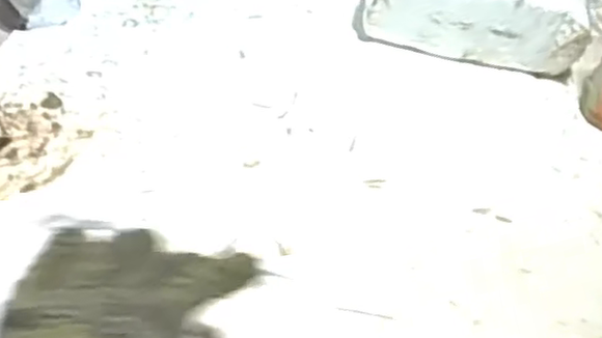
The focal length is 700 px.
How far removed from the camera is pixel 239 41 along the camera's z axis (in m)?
0.819

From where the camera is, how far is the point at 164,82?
30.29 inches

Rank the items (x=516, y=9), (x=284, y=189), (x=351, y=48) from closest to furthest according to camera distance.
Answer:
(x=284, y=189)
(x=516, y=9)
(x=351, y=48)

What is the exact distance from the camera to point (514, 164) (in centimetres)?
70.5

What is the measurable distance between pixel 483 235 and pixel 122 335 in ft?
1.391

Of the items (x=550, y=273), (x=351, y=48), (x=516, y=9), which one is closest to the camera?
(x=550, y=273)

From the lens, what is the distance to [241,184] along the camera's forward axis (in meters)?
0.674

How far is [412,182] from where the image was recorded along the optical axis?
0.678 metres

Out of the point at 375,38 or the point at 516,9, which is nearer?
the point at 516,9

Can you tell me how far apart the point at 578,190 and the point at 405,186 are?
0.571 feet

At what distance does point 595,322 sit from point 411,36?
376 millimetres

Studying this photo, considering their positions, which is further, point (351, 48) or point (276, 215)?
point (351, 48)

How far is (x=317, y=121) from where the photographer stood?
0.737m

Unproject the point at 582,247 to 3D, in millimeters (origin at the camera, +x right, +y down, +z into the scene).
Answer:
(256, 71, 631)

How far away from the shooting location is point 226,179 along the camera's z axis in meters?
0.677

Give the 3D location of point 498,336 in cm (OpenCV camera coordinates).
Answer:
(16.3, 13.8, 57.9)

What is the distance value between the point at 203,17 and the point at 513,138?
0.391 metres

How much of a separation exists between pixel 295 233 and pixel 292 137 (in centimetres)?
12.3

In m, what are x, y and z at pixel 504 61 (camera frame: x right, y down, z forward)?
(0.234, -0.123, 0.796)

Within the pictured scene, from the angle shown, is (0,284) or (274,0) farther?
(274,0)

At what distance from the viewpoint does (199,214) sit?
0.646 meters

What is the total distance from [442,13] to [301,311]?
0.378 metres

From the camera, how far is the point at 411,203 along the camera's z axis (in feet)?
2.174
